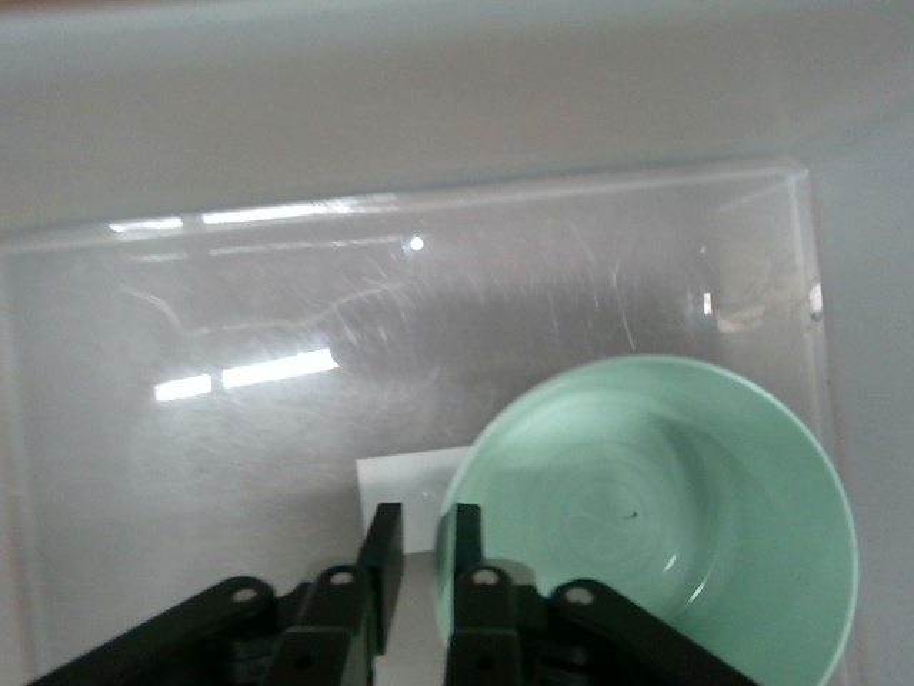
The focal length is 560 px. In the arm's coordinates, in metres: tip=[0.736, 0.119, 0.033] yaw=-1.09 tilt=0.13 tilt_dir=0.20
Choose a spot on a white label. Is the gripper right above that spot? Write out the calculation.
White label: pixel (407, 479)
Spot straight below the gripper: (429, 527)
Offset right in the picture ≈ -0.007 m
Offset up in the picture ≈ 0.017 m
Picture right, in the arm's axes = (cos(yaw), sin(yaw)) = (cos(-1.09), sin(-1.09)) = (0.462, -0.887)
Picture up, in the arm's axes = (-sin(yaw), cos(yaw)) = (0.887, 0.462)
Move = offset right × picture right + offset up × picture up = -0.007 × (0.462, -0.887) + 0.017 × (0.887, 0.462) = (0.012, 0.014) m
Goal = tip + move = (0.736, 0.119) + (0.012, 0.014) = (0.748, 0.133) m
Length of the move = √(0.012² + 0.014²) = 0.018 m
Lined up (within 0.02 m)? 0.018 < 0.02, so yes
